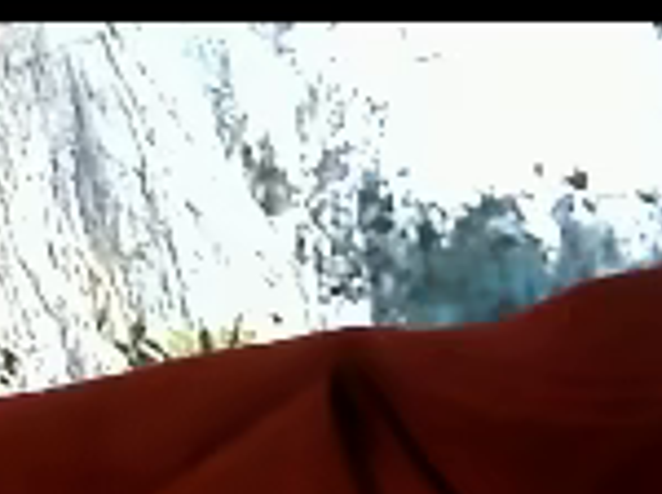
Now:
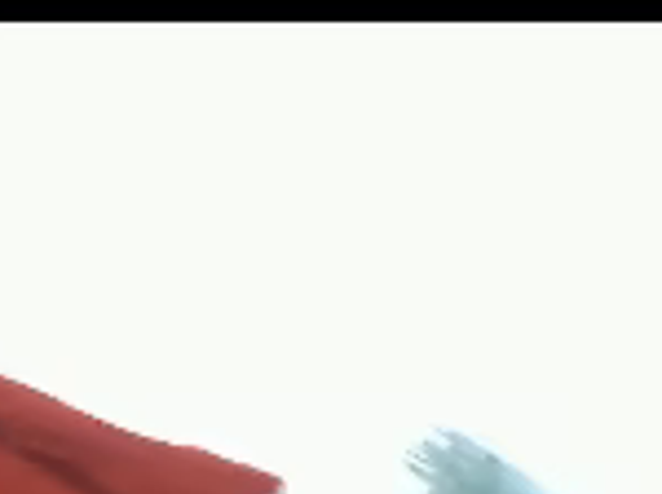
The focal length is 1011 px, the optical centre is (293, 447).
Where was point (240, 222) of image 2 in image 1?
[151, 47]
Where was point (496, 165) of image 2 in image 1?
out of view
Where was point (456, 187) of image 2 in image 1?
out of view
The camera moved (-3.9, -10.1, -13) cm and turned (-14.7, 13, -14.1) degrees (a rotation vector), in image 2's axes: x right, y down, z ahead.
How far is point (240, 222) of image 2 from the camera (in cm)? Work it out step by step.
Match in image 1: (151, 47)
Lens distortion: small
Without the rotation = (151, 47) rotated by (14.7, -13, 14.1) degrees = (26, -389)
Shift in y = -389 − 222 = -611 px
Pixels from centre = -389 − 447 = -836 px
Depth = (focal length × move down − pixels from centre × move ahead) ÷ shift = (1011 × (-10.1) − (-836) × (-13)) ÷ (-611) = (-10211.1 − 10868) ÷ (-611) = -21079.1 ÷ (-611) = 34.5 cm
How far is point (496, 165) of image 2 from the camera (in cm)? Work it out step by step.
Match in image 1: out of view, so can't triangulate
Estimated depth ≈ 32.1 cm
